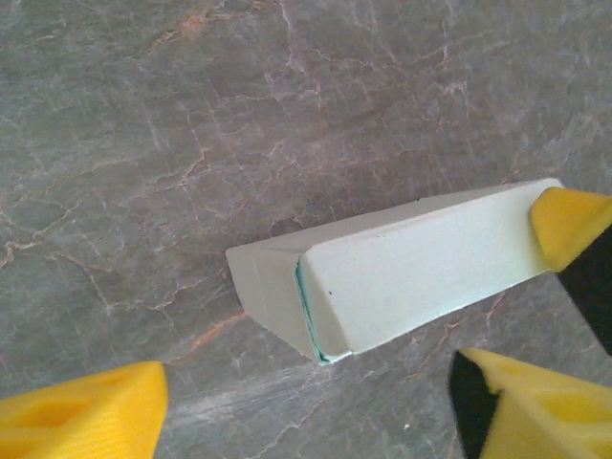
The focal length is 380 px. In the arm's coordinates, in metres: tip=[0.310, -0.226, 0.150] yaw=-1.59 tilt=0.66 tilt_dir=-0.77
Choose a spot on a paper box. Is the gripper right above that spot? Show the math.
Paper box: pixel (421, 269)
Where the gripper would land: (197, 294)
Offset right in the picture: about 0.066 m
Offset up in the picture: about 0.019 m
Picture right, in the arm's axes = (cos(yaw), sin(yaw)) = (cos(-1.59), sin(-1.59)) = (-0.019, -1.000)
Picture up, in the arm's axes = (-sin(yaw), cos(yaw)) = (1.000, -0.019)
Move = offset right * picture right + offset up * picture up = 0.066 * (-0.019, -1.000) + 0.019 * (1.000, -0.019) = (0.018, -0.066) m
Goal = tip + move = (0.310, -0.226) + (0.018, -0.066) = (0.328, -0.292) m
Distance to move = sqrt(0.018^2 + (-0.066)^2) = 0.068 m
Lined up (within 0.02 m)? 0.068 >= 0.02, so no
